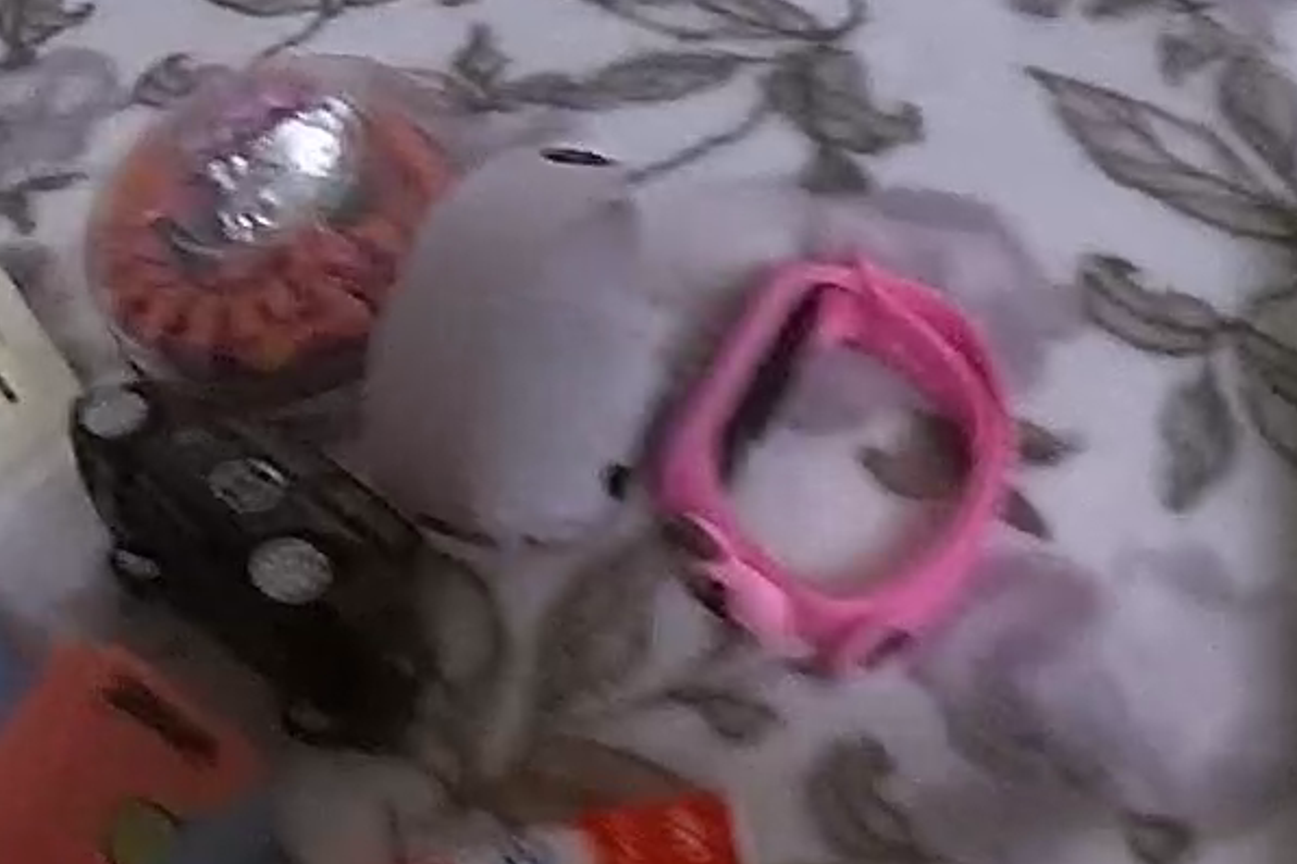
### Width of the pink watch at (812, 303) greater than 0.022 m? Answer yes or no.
Yes.

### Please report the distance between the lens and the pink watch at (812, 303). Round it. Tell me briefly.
Measured from the camera, the pink watch at (812, 303) is 0.21 m away.

